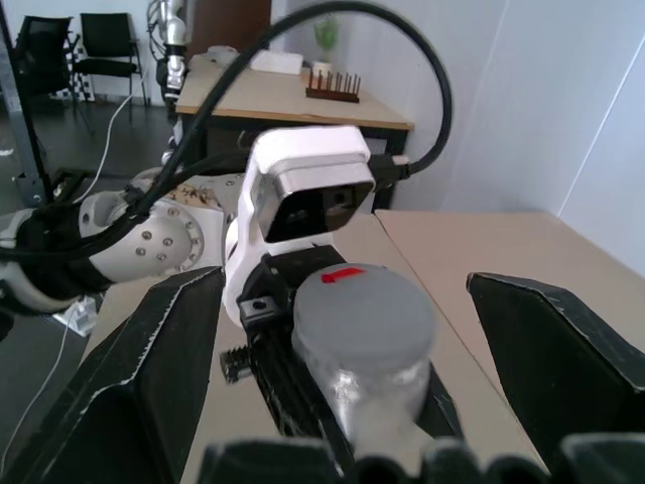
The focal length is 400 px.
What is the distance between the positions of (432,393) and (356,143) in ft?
0.289

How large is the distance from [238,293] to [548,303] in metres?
0.134

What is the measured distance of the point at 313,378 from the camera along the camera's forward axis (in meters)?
0.112

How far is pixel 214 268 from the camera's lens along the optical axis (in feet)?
0.318

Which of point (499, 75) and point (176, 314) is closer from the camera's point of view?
point (176, 314)

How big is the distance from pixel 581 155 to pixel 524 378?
83.3 centimetres

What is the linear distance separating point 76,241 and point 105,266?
0.072 ft

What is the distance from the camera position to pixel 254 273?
0.175 meters

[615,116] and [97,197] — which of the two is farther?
[615,116]

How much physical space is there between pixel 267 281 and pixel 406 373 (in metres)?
0.076

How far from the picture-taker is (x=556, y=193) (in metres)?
0.797

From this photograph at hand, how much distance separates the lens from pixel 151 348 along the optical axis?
0.206ft

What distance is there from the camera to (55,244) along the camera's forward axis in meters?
0.235

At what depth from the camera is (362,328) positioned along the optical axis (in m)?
0.108

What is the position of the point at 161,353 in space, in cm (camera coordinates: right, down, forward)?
(-2.6, 1.8, 6.5)

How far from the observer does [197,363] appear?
0.267ft

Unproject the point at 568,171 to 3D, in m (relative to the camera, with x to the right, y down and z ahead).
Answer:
(0.493, -0.136, 0.770)

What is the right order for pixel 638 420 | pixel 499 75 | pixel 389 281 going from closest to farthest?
pixel 638 420 < pixel 389 281 < pixel 499 75

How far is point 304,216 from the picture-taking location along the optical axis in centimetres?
15.4

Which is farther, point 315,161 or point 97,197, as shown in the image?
point 97,197

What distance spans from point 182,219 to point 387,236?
1.505ft

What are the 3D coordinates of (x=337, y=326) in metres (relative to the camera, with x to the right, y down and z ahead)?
(0.006, 0.023, 0.109)

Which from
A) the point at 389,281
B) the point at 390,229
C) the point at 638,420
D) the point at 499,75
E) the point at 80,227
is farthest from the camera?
the point at 499,75
